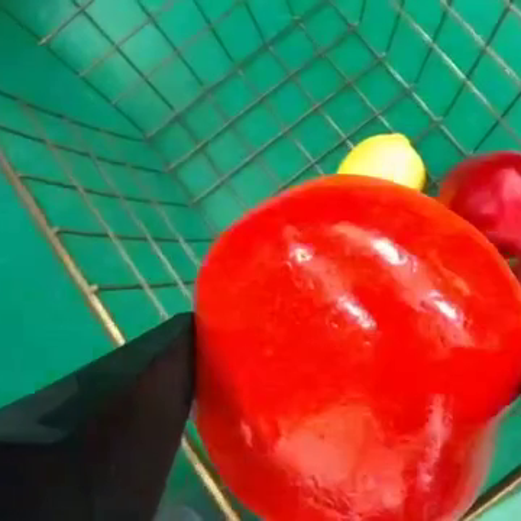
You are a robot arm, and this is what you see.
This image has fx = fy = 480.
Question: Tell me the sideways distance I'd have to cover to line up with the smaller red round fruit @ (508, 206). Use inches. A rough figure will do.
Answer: right by 3 in

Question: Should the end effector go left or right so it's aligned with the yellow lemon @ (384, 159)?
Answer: right

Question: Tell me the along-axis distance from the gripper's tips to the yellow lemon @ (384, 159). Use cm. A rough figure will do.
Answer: about 16 cm

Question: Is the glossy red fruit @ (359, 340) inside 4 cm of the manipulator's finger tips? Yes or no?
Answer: yes

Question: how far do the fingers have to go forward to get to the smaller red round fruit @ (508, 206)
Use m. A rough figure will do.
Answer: about 0.12 m

